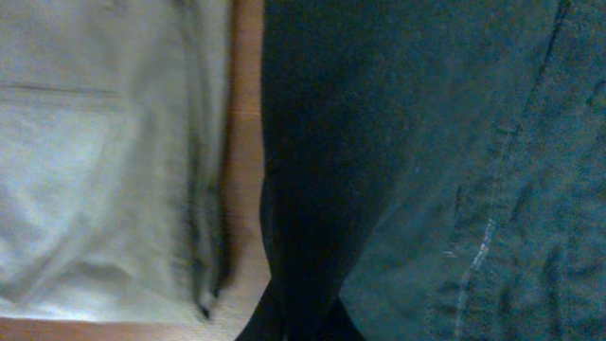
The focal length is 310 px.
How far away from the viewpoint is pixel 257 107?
0.229 metres

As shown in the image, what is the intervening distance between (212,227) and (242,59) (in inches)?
5.01

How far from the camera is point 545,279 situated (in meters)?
0.221

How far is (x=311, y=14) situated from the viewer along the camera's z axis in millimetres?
220

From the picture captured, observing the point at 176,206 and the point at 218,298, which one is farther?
the point at 218,298

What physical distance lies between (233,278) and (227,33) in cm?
18.1

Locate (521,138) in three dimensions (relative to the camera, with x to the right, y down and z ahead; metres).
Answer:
(0.152, -0.023, 0.213)

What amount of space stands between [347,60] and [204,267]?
0.177 meters

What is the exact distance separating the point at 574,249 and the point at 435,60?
16.9cm

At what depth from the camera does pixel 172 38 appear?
8.18 inches

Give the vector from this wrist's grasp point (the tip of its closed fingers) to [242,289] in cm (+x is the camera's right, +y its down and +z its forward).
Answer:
(-4.5, 5.5, 13.5)

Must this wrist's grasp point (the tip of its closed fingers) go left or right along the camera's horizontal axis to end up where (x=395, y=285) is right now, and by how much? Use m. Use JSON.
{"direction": "right", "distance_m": 0.067}

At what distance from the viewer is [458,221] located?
219 millimetres

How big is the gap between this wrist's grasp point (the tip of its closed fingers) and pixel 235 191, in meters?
0.146

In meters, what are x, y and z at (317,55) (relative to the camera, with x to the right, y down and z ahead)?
(0.010, -0.083, 0.220)

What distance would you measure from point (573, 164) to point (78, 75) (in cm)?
35.8

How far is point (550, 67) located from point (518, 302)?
168 millimetres

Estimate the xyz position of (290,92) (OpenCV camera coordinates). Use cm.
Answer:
(-1.0, -5.7, 22.2)

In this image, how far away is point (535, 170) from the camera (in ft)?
0.706

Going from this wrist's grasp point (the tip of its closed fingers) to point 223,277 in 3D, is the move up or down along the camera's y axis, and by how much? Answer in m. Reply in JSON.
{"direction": "down", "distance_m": 0.046}

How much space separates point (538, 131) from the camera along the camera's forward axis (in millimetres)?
212

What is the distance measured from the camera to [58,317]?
0.212m

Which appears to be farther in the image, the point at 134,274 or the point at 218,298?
the point at 218,298

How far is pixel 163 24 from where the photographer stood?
0.673 feet
